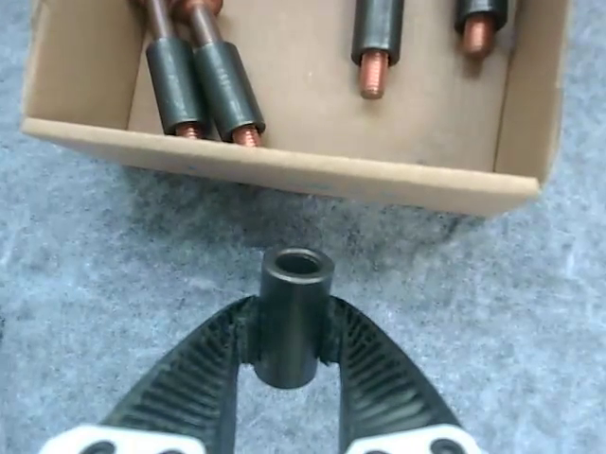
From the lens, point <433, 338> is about 159mm away.
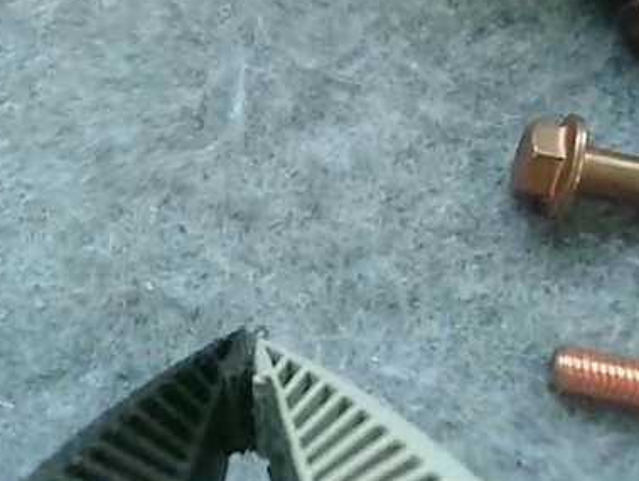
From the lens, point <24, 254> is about 167mm away.
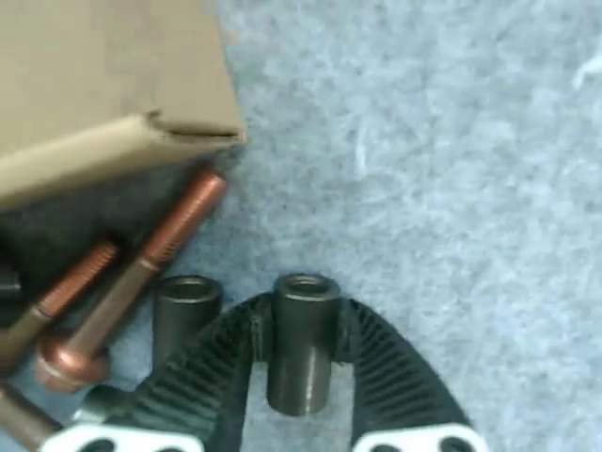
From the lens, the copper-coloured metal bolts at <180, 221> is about 116mm away.
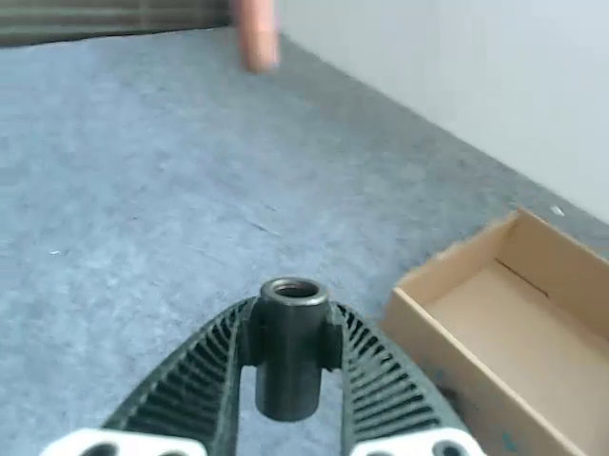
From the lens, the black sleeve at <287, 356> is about 116mm away.
